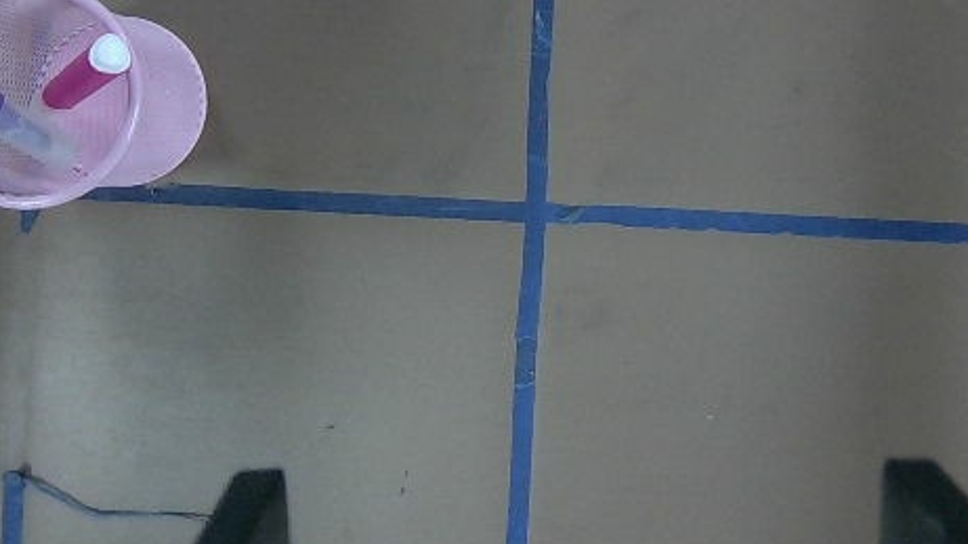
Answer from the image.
Counting only the direction the gripper points, the pink cup at <13, 30> is ahead of the jaw tips by 270 mm.
To center the pink cup at <13, 30> on the tool axis, the gripper moves 225 mm to the left and 73 mm up.
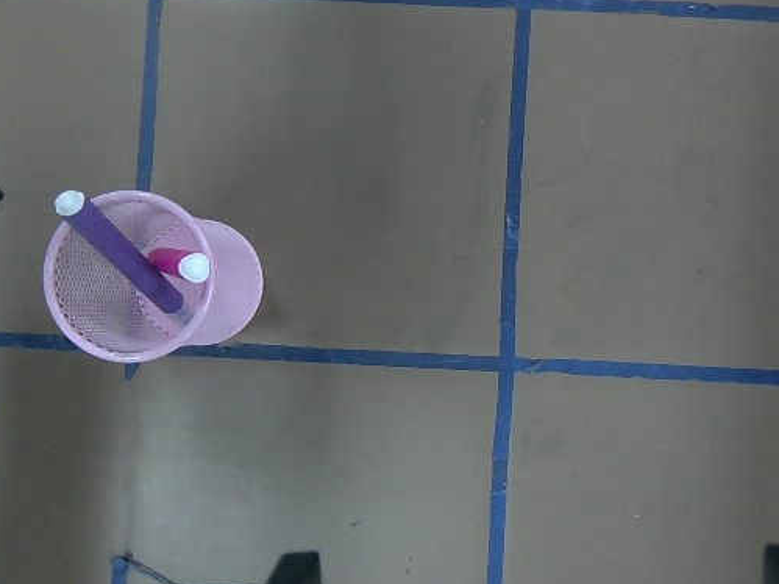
Counting only the direction the gripper points, the pink cup at <100, 311> is ahead of the jaw tips by 264 mm.
To center the pink cup at <100, 311> on the tool axis, the gripper moves 235 mm to the left and 24 mm up.
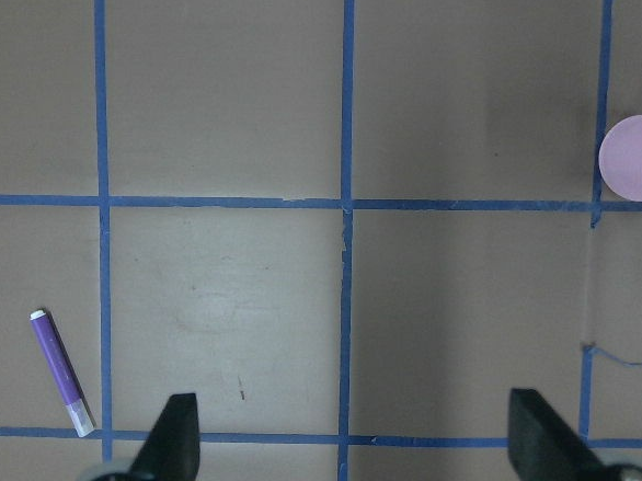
Counting only the direction the gripper points, the purple pen at <41, 322> is ahead of the jaw tips by 337 mm.
